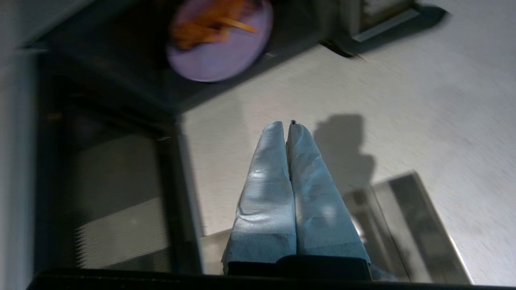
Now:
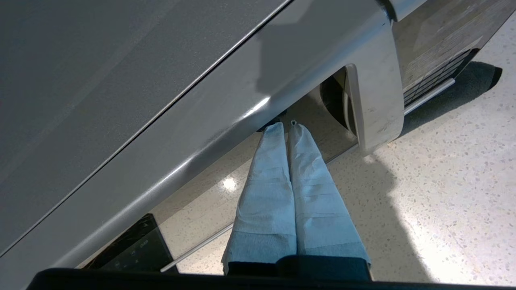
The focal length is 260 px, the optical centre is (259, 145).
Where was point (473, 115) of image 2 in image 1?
[425, 43]
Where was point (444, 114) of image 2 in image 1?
[406, 41]
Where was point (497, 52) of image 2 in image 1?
[449, 3]
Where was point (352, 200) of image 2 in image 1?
[328, 96]
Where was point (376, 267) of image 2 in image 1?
[336, 144]
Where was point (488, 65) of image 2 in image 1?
[441, 7]
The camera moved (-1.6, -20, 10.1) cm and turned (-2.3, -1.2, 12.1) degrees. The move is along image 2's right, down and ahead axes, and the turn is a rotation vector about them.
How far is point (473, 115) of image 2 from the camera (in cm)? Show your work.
Match in image 1: (425, 43)
Lens distortion: small
Without the rotation = (425, 43) rotated by (2.3, 1.2, -12.1) degrees = (409, -5)
Parallax in y = -5 - 115 = -120 px
Pixels from centre = -5 - 145 = -150 px
Depth = (focal length · move down - pixels from centre · move ahead) / parallax = (260 · (-20) - (-150) · 10.1) / (-120) = (-5200 - (-1515)) / (-120) = -3685 / (-120) = 30.7 cm
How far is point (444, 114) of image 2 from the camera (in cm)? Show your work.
Match in image 1: (406, 41)
Lens distortion: small
Without the rotation = (406, 41) rotated by (2.3, 1.2, -12.1) degrees = (389, -3)
Parallax in y = -3 - 114 = -117 px
Pixels from centre = -3 - 145 = -148 px
Depth = (focal length · move down - pixels from centre · move ahead) / parallax = (260 · (-20) - (-148) · 10.1) / (-117) = (-5200 - (-1494.8)) / (-117) = -3705.2 / (-117) = 31.7 cm
